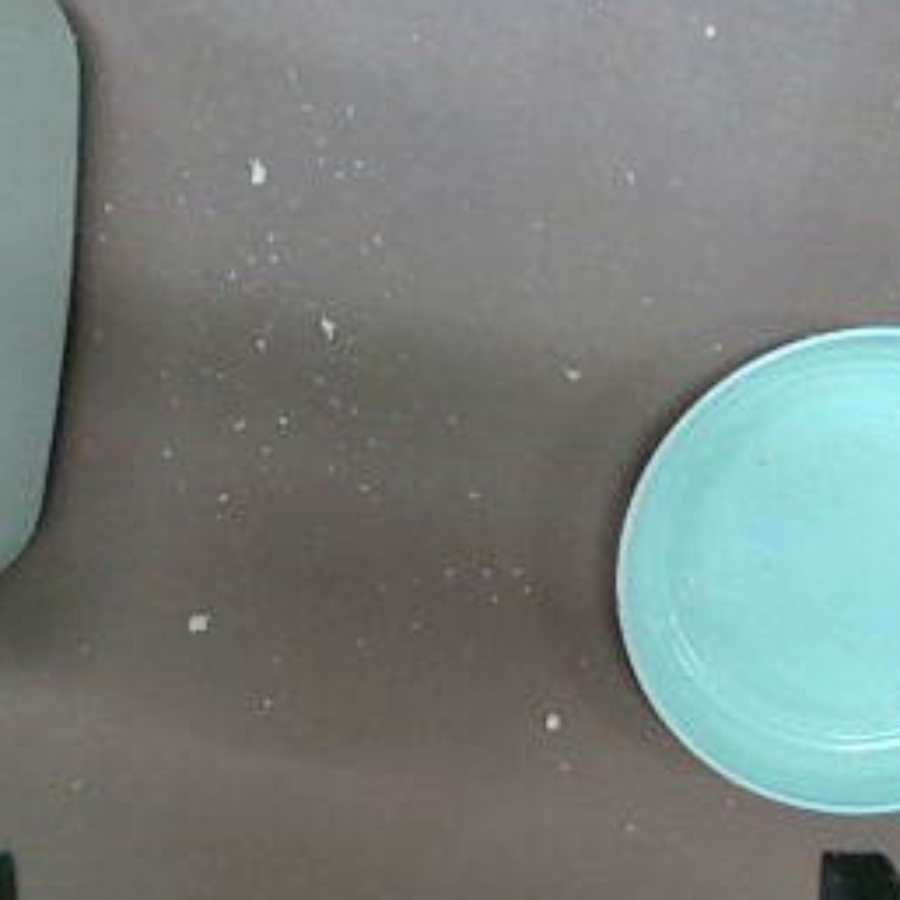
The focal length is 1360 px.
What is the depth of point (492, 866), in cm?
57.7
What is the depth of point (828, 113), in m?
0.52
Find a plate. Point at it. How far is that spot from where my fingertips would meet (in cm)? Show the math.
Where the fingertips would meet: at (423, 881), depth ≈ 16.4 cm
Plate: at (873, 544), depth ≈ 54.6 cm
Ahead = object depth - fingertip depth = 54.6 - 16.4 = 38.2 cm
Right of the fingertips ≈ 15.7 cm
Down from the fingertips ≈ 0.8 cm
Total distance = √(ahead² + right² + down²) = √(38.2² + 15.7² + 0.8²) = 41.3 cm
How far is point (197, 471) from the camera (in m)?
0.55
